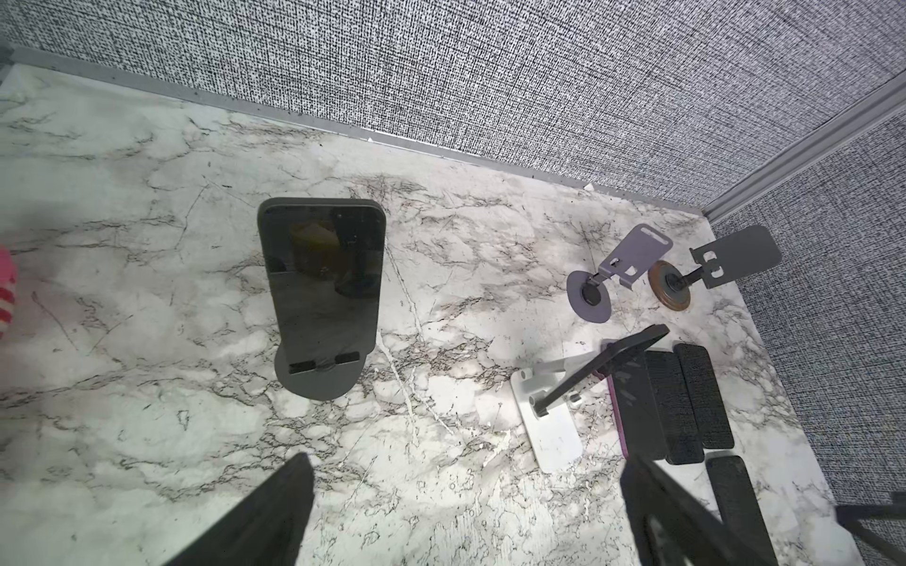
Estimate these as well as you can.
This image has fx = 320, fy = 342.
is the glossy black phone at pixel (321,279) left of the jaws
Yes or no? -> yes
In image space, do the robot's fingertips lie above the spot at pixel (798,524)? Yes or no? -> Yes.
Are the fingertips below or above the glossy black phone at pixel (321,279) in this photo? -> In the photo, the fingertips are below the glossy black phone at pixel (321,279).
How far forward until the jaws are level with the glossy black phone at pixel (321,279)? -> Still 135 mm.
